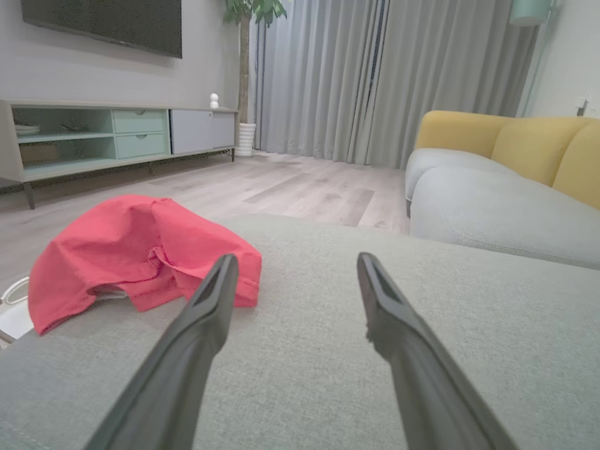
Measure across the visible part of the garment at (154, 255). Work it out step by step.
Real span ≈ 21.8 cm
Opposite edges: (31, 272), (249, 243)
Span in pixels = √((249 − 31)² + (272 − 243)²) = 220 px
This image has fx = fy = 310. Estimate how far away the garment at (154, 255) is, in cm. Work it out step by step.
Depth = focal length × real span ÷ span in pixels = 310 × 21.8 ÷ 220 = 30.7 cm
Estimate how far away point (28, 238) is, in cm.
117.0
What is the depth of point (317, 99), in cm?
366.4
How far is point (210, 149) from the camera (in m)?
2.654
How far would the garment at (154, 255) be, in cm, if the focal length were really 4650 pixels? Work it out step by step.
Depth = focal length × real span ÷ span in pixels = 4650 × 21.8 ÷ 220 = 460.8 cm
